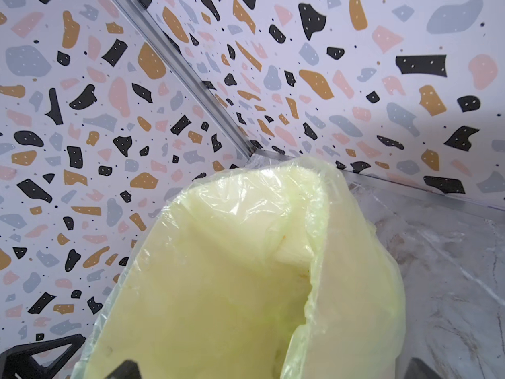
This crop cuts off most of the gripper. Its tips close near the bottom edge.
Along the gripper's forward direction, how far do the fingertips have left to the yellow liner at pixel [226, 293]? 7.8 in or so.
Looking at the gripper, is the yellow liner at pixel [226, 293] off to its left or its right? My answer: left.
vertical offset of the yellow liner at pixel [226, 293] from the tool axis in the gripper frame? It's 5.4 in down in the gripper's frame.
